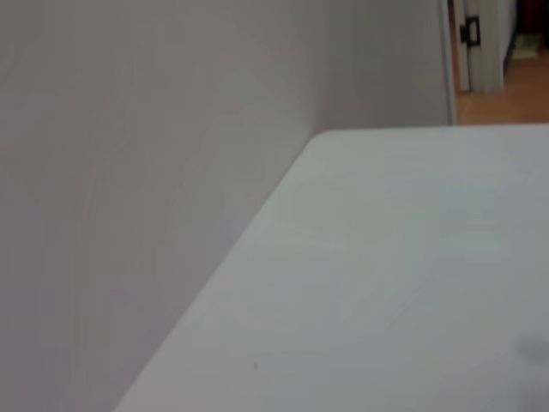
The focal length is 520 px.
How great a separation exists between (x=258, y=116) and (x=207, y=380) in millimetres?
322

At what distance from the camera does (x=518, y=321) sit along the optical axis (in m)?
0.419

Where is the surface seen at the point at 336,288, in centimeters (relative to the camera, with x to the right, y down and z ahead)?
(6.6, 7.8, 50.7)

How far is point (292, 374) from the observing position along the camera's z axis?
443mm

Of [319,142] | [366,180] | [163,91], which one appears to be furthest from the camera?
[319,142]

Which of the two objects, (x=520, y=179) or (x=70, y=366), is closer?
(x=70, y=366)

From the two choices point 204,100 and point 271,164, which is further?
point 271,164

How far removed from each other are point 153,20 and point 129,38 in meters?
0.039

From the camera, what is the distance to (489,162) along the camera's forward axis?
0.594 meters

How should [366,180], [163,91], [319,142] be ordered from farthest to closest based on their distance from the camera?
[319,142] → [366,180] → [163,91]

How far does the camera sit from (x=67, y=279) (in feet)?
1.328

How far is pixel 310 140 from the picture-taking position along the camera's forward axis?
0.763m

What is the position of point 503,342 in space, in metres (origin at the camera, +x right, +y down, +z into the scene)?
(0.181, 0.104, 0.409)

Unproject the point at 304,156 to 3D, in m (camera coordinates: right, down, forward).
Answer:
(0.051, -0.072, 0.730)

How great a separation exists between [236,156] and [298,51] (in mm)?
211

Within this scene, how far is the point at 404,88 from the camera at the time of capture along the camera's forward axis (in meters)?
1.149

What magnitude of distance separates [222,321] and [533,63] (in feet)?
8.511

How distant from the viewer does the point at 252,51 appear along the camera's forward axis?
623mm

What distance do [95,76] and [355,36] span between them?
1.920 feet

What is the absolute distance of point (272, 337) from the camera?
482 mm

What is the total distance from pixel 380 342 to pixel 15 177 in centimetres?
31.0

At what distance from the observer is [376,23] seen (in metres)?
0.976

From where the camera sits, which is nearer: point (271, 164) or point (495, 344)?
point (495, 344)
